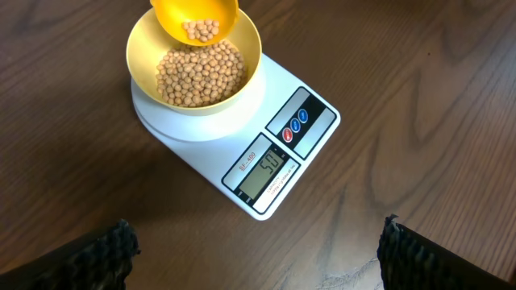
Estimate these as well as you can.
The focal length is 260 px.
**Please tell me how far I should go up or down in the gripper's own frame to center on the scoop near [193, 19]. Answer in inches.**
The up/down offset of the scoop near [193, 19] from the tool axis, in the tool frame, is 2.8 inches up.

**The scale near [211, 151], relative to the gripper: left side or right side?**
To center on the scale near [211, 151], the arm must translate left.

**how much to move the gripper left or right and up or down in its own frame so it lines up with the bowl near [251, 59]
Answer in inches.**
The sideways and vertical offset from the gripper's axis to the bowl near [251, 59] is 0.3 inches left and 1.4 inches up.

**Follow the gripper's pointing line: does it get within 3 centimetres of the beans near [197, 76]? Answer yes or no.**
no

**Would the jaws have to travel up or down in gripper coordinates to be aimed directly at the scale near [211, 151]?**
In the end effector's frame, pointing straight at the scale near [211, 151] requires the gripper to move down.

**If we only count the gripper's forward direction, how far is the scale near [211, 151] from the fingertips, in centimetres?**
Moving straight along its axis, the tool tip reaches the level of the scale near [211, 151] after 16.7 centimetres.

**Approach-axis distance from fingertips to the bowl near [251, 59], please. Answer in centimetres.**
In the pointing direction, the distance still to close between the jaws and the bowl near [251, 59] is 19.5 centimetres.

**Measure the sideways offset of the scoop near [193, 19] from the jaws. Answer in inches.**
The left/right gap between the gripper fingers and the scoop near [193, 19] measures 2.6 inches left.

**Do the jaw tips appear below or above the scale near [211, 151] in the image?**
The jaw tips appear below the scale near [211, 151] in the image.

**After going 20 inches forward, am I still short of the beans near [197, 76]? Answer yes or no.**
no

